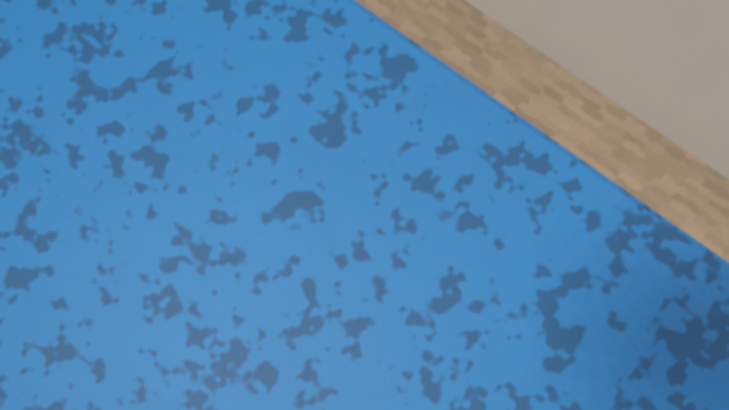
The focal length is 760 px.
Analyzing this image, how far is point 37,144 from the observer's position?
0.657 ft

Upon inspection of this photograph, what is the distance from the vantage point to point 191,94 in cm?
20.0

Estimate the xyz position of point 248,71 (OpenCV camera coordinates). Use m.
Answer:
(-0.030, -0.035, 0.201)

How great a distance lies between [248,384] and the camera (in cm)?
18.3

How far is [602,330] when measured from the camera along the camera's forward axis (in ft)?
0.588

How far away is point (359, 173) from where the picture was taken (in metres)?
0.192

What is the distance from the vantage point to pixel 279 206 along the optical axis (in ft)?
0.629

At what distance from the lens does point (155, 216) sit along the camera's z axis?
0.194 meters

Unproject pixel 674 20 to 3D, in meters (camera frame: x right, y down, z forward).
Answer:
(0.296, -0.176, 0.719)

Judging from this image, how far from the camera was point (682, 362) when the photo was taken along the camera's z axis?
0.176m

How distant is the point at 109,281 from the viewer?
0.191 metres
